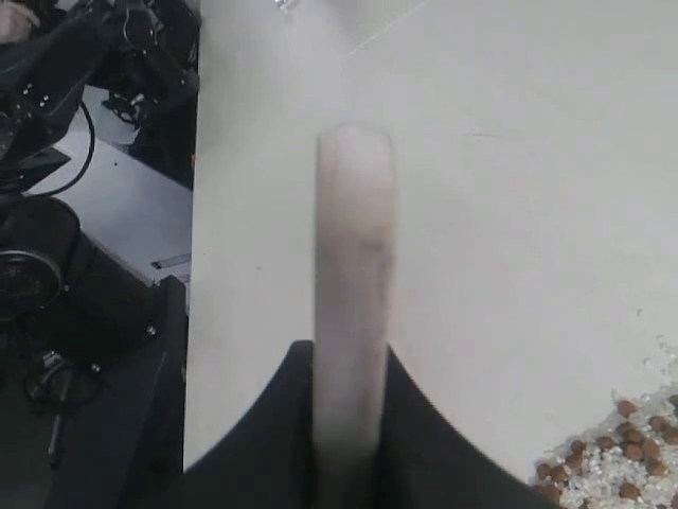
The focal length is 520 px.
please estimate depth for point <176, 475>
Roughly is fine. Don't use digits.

Forty-two centimetres.

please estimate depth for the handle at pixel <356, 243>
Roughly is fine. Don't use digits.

Seven centimetres.

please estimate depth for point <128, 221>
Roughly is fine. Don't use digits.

One hundred forty-two centimetres.

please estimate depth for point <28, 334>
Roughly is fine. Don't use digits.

Forty-seven centimetres.

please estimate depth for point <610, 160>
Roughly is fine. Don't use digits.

Thirty-nine centimetres.

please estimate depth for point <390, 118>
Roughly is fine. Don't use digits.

Sixty centimetres.

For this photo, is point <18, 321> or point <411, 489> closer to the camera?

Point <411, 489>.

